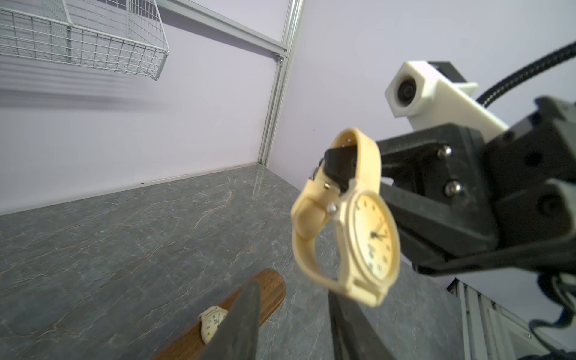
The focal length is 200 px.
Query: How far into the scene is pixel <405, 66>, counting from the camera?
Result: 13.9 cm.
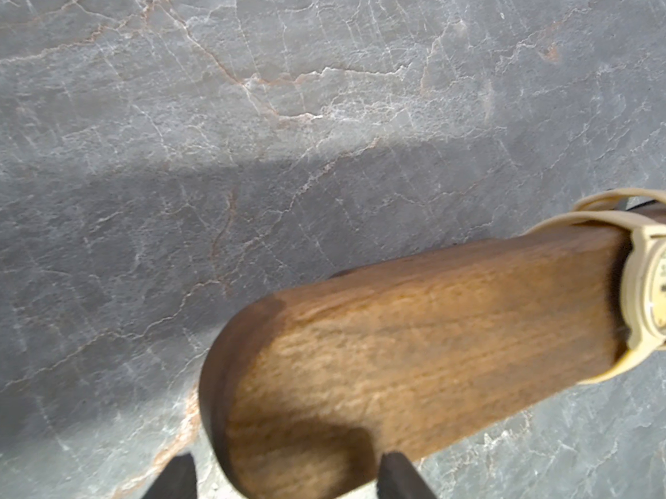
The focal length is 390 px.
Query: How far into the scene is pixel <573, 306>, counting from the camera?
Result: 13.6 cm.
